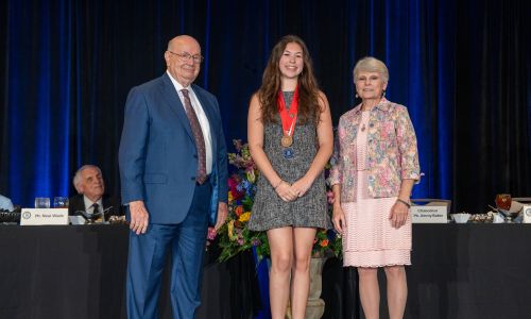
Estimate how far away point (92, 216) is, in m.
3.791
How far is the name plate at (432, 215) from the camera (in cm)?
372.3
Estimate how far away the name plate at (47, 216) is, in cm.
343.6
